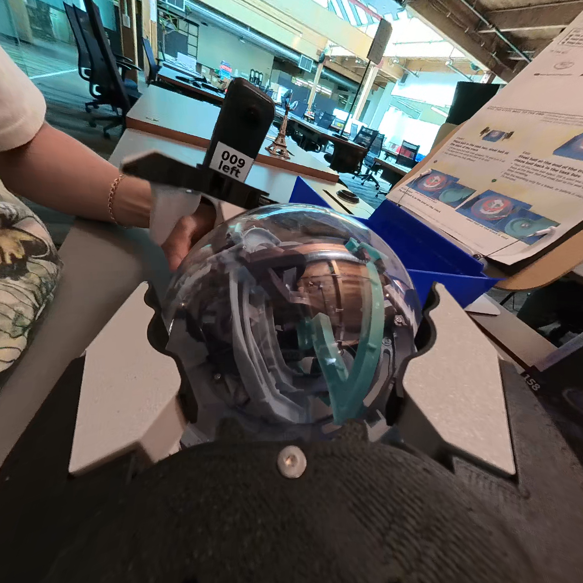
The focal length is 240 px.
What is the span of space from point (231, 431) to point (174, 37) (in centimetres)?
728.5

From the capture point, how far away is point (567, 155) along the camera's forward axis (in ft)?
1.165

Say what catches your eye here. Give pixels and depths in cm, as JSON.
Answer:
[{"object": "teal rails", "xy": [367, 351], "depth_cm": 10.3}, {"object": "small tower model", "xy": [279, 138], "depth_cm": 92.9}, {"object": "pale tabletop", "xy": [100, 271], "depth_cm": 25.3}, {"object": "instruction sheet", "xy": [492, 176], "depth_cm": 41.3}]

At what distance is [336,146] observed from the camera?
3.447 metres

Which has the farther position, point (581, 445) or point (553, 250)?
point (553, 250)

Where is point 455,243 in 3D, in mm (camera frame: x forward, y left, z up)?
(394, -264, 78)

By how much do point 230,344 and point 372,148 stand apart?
591.3cm

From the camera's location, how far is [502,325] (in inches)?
18.07

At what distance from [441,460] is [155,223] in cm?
18.3

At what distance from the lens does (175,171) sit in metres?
0.146

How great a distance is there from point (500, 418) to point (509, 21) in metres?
7.594

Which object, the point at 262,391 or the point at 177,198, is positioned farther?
the point at 177,198

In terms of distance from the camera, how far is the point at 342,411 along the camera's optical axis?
0.104 metres

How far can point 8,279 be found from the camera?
0.555 ft

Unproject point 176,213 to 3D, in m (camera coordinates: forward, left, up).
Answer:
(0.178, 0.084, 0.057)

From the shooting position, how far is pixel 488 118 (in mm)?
458

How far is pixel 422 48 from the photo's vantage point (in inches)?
196.11

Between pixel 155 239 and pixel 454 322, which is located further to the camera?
pixel 155 239
